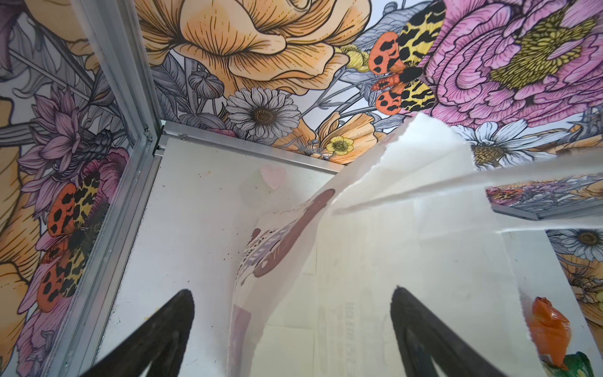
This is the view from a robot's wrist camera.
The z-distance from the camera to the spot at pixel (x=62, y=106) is 20.7 cm.
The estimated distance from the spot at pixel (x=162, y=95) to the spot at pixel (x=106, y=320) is 30.1 cm.
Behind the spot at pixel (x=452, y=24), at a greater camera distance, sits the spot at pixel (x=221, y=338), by 4.5 cm.
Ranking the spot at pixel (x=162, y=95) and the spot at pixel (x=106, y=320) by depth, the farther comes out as the spot at pixel (x=162, y=95).
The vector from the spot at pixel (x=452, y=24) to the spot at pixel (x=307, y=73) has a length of 17.3 cm.
